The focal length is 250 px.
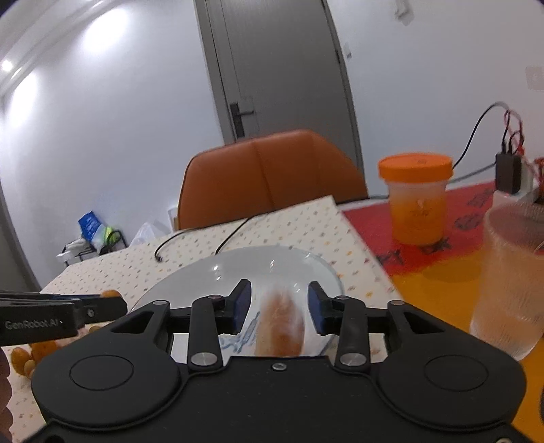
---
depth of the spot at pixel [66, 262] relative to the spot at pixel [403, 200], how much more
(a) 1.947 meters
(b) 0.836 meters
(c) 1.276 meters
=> (c)
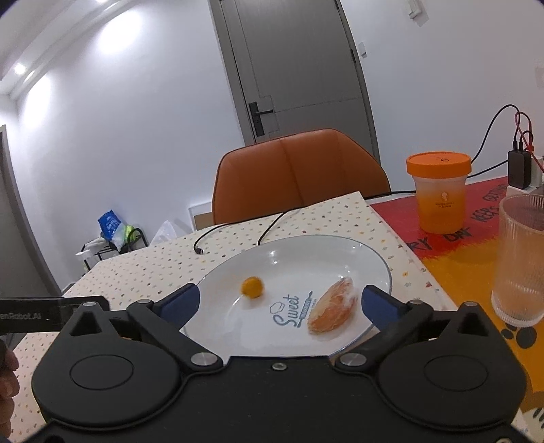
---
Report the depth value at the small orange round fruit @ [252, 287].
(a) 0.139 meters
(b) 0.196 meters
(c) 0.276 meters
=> (c)
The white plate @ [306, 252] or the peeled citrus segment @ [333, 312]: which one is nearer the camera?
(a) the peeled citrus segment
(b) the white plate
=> (a)
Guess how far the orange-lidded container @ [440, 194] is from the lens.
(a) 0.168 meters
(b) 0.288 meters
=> (b)
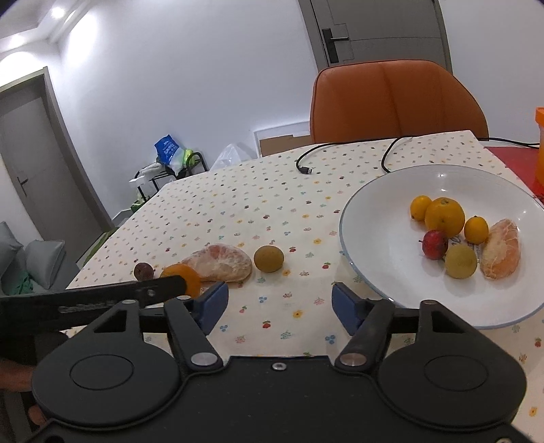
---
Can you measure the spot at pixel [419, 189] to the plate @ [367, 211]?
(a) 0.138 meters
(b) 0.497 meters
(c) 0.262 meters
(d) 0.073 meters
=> (d)
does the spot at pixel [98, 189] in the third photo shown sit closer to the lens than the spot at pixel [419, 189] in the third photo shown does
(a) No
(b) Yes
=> (a)
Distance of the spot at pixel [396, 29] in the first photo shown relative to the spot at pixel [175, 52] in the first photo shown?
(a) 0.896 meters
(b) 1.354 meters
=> (b)
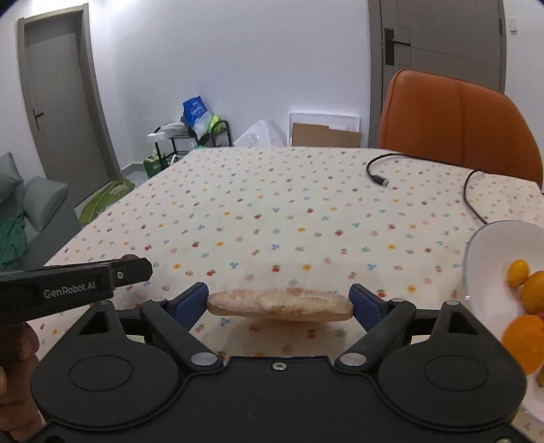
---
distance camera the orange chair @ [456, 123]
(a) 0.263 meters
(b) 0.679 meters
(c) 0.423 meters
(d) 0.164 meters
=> (c)
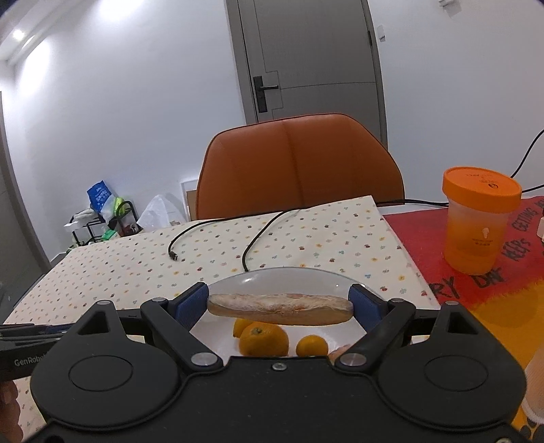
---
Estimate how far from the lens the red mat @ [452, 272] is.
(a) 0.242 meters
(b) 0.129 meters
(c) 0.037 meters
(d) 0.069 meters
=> (a)
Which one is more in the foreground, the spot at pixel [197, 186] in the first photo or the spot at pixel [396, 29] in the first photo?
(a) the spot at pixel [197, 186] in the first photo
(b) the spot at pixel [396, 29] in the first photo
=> (a)
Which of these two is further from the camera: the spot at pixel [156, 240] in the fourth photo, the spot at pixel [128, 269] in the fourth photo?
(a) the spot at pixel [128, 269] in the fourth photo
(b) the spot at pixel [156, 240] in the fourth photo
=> (b)
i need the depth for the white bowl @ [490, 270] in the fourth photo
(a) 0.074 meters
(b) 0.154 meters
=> (b)
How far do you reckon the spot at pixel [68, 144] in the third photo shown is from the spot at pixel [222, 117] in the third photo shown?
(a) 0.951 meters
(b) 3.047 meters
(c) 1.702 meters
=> (c)
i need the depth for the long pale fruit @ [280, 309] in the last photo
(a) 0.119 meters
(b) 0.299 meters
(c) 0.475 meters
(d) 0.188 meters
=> (a)
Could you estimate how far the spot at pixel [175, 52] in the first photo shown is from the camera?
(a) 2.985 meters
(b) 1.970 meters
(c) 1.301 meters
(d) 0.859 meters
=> (c)
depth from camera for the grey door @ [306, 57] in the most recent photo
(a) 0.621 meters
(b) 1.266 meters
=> (b)
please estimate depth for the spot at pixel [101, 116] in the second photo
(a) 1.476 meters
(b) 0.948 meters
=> (a)
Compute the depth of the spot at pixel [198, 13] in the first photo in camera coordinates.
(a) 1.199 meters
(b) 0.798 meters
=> (a)
